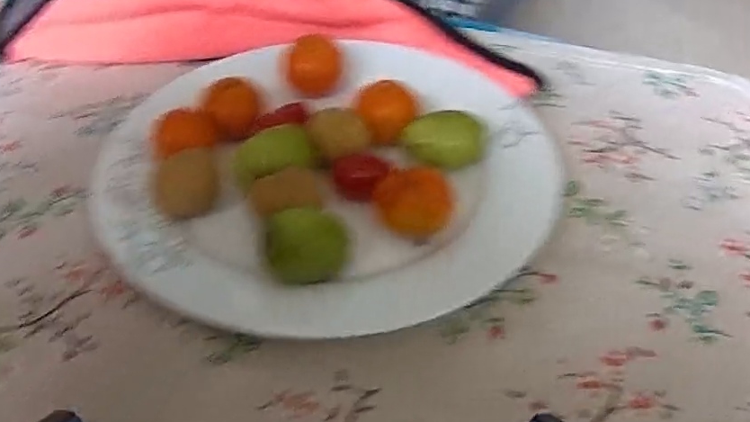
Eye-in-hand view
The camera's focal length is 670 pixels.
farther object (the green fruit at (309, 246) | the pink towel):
The pink towel.
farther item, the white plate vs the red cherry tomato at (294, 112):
The red cherry tomato.
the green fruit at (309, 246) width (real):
3.1 cm.
